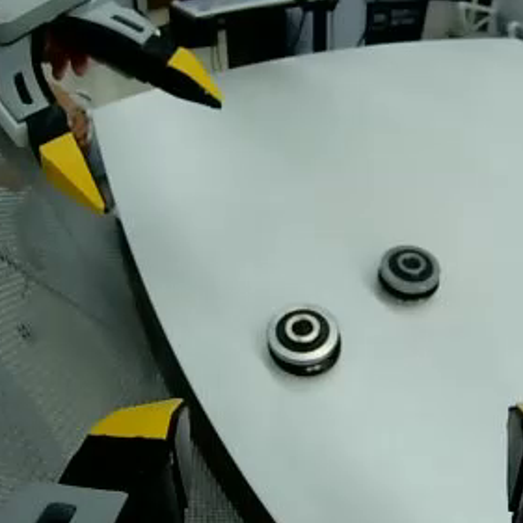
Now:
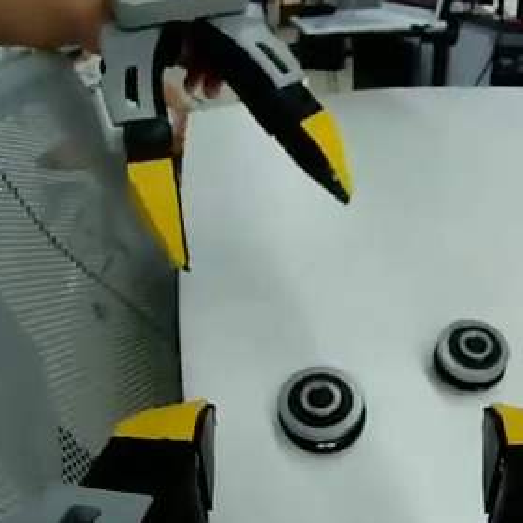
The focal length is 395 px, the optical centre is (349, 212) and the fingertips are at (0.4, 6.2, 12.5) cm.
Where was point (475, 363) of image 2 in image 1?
[414, 278]
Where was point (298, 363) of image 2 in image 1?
[272, 303]
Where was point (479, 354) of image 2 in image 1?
[415, 270]
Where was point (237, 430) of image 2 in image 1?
[235, 374]
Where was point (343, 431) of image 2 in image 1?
[326, 353]
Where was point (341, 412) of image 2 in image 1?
[321, 337]
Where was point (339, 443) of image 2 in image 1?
[324, 364]
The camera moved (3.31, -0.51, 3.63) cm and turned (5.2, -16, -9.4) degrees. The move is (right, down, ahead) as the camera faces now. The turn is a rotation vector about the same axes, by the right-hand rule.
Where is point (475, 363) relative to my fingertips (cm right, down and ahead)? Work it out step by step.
Match in image 1: (414, 278)
Lens distortion: too large to triangulate
Depth ≈ 19.0 cm
Right of the camera ≈ 6.6 cm
Down from the camera ≈ 8.0 cm
From the fingertips = (right, down, depth) - fingertips = (6.6, 8.0, 19.0) - (0.4, 6.2, 12.5) = (6.2, 1.8, 6.5) cm
Is that point where the fingertips would close? no
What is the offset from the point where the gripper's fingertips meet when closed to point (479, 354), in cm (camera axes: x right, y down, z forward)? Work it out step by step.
Match in image 1: (415, 270)
Lens distortion: too large to triangulate
Depth ≈ 19.2 cm
Right of the camera ≈ 6.9 cm
Down from the camera ≈ 7.5 cm
From the fingertips = (right, down, depth) - fingertips = (6.9, 7.5, 19.2) - (0.4, 6.2, 12.5) = (6.5, 1.3, 6.7) cm
Is that point where the fingertips would close? no
